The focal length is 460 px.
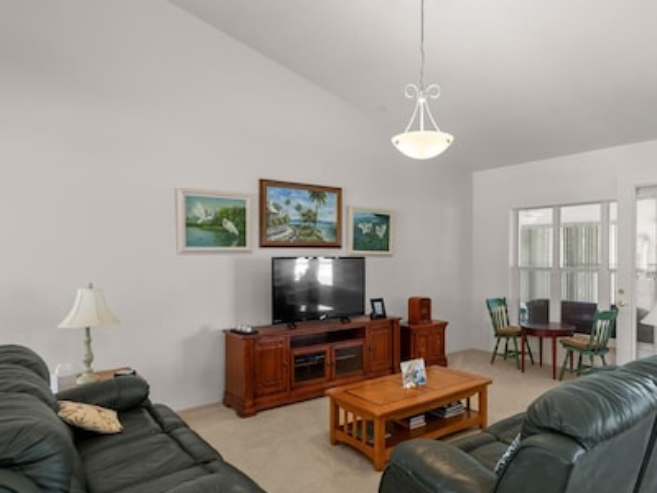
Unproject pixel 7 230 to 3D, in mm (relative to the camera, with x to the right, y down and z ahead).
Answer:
(-2403, -123, 3969)

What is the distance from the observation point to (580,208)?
5.40m

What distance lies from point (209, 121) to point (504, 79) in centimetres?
289

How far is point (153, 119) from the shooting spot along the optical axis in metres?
4.49

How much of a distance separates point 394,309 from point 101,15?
4.26m

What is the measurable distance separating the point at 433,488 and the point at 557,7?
3288 millimetres

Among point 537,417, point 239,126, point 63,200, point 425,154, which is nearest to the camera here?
point 537,417

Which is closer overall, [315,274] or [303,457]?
[303,457]

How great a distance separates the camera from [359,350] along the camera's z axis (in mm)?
5026

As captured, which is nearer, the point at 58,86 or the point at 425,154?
the point at 425,154

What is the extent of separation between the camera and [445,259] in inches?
253

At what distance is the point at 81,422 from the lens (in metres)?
2.64

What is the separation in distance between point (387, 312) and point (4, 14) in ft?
15.0

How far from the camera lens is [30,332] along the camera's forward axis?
13.2 ft

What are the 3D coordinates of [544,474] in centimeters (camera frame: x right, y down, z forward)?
(71, 75, 141)

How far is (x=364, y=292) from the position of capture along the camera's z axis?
5.40 meters

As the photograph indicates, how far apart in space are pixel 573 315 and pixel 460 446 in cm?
385

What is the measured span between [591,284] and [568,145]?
1728 mm

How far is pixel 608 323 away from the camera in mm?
4607

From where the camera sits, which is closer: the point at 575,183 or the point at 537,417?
the point at 537,417

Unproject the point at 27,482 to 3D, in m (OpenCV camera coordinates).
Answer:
(-0.85, 0.68, 1.49)

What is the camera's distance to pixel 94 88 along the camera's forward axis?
168 inches

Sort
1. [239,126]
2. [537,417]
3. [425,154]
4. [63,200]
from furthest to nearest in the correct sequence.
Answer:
[239,126]
[63,200]
[425,154]
[537,417]
